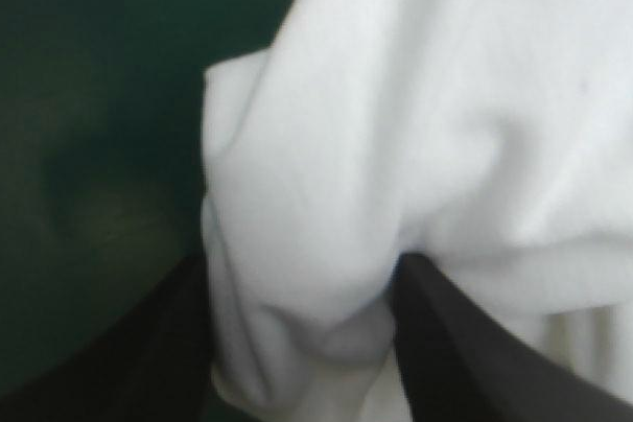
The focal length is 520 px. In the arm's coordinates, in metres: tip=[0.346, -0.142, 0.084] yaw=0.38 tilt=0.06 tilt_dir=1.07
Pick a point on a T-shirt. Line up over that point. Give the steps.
T-shirt: pixel (444, 88)
Spot straight below the gripper: (310, 291)
Error right in the image ≈ 0.029 m
Error up in the image ≈ 0.046 m
Image right, in the arm's axes = (cos(yaw), sin(yaw)) = (cos(0.38), sin(0.38)) = (0.929, 0.371)
Image up, in the arm's axes = (-sin(yaw), cos(yaw)) = (-0.371, 0.929)
Move = error right × image right + error up × image up = 0.029 × (0.929, 0.371) + 0.046 × (-0.371, 0.929) = (0.010, 0.053) m
Goal = tip + move = (0.346, -0.142) + (0.010, 0.053) = (0.356, -0.089) m
Distance to move = √(0.010² + 0.053²) = 0.054 m
Lined up already (within 0.02 m)? 0.054 ≥ 0.02, so no
